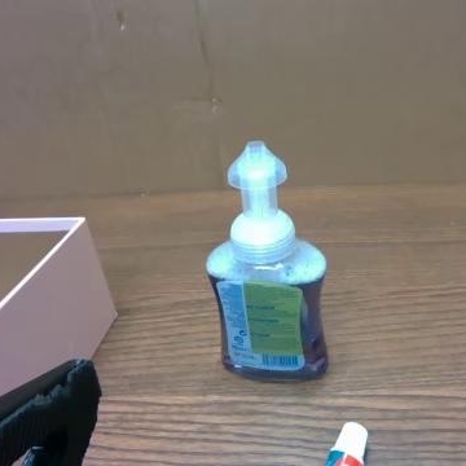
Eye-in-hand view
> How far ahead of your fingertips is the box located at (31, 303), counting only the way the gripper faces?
5.9in
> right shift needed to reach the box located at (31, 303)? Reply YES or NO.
NO
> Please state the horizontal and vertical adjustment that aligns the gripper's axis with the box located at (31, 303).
left by 6.6in and down by 3.2in
